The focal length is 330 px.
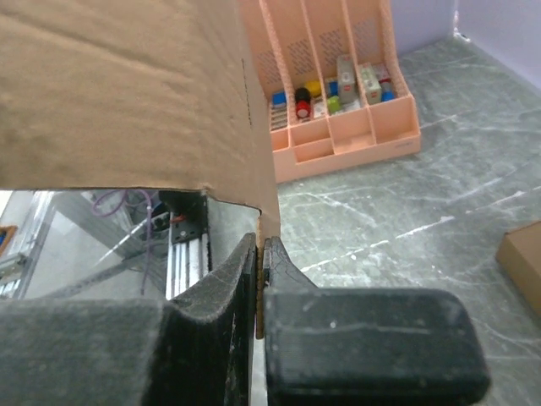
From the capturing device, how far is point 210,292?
0.083 meters

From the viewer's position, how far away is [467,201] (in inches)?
21.73

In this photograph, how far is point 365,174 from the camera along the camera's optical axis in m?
0.657

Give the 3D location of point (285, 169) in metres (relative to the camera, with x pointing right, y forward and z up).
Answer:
(0.017, 0.687, 0.064)

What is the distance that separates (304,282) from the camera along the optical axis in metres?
0.090

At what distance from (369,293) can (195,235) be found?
68.6 cm

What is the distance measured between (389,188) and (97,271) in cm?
80.5

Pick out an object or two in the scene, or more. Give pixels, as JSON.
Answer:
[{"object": "sheet", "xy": [127, 93]}]

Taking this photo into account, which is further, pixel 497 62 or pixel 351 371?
pixel 497 62

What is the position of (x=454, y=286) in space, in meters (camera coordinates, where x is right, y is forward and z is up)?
(0.256, 0.476, -0.124)

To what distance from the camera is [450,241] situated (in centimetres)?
51.9

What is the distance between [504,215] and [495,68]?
402 millimetres

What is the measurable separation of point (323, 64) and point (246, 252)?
0.798 metres

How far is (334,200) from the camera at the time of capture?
641 mm

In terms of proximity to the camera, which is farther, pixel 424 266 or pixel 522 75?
pixel 522 75

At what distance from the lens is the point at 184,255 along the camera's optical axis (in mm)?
677

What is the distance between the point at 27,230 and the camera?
2.993 ft

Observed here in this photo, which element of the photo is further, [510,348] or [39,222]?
[39,222]
